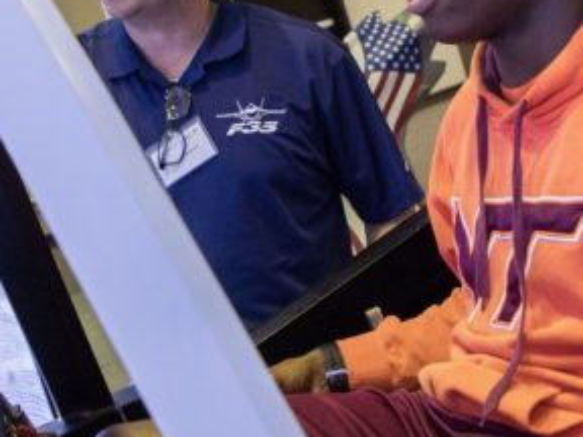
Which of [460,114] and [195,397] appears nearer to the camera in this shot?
[195,397]

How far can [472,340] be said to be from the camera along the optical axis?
46.3 inches

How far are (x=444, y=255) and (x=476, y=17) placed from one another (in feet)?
1.16

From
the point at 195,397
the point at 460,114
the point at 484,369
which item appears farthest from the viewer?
the point at 460,114

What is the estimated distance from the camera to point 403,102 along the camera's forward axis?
8.15 ft

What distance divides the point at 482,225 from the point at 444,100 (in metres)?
7.93

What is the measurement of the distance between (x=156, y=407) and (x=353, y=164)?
4.78ft

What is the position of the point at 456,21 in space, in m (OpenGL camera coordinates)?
(0.18, 0.21, -1.18)

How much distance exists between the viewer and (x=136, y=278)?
1.35 ft

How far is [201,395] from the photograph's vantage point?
0.40 metres

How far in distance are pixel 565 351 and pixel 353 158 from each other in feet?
2.73

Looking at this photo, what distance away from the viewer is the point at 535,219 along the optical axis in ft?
3.56

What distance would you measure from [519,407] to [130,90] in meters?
1.02

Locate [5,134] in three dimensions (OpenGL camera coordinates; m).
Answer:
(-0.12, 0.04, -0.44)

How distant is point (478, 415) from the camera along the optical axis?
1131mm

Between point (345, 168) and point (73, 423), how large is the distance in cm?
89

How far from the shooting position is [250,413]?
402 mm

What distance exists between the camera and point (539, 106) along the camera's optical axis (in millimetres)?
1129

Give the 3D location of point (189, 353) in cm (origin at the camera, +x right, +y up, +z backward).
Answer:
(-4, -5, -40)

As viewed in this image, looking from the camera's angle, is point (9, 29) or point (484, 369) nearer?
point (9, 29)

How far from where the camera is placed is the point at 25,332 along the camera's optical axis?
965 mm

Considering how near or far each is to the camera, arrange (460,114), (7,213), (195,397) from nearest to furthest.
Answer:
(195,397) → (7,213) → (460,114)
